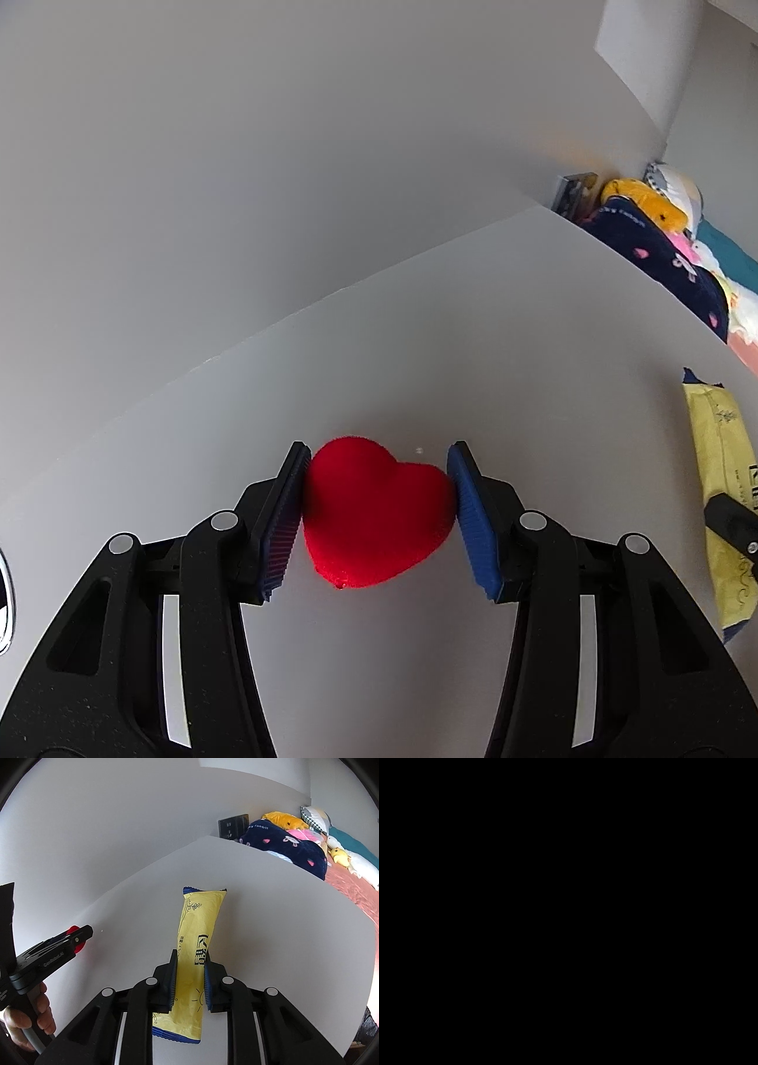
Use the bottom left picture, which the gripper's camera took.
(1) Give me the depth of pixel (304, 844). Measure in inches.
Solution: 11.3in or so.
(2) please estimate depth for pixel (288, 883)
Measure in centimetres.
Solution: Roughly 20.2cm from the viewpoint.
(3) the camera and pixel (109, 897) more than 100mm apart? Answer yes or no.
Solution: Yes.
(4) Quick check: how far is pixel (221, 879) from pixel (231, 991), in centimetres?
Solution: I get 19.5cm.
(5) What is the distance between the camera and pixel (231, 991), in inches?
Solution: It's roughly 2.6in from the lens.
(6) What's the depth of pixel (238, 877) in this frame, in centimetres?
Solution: That's 22.8cm.
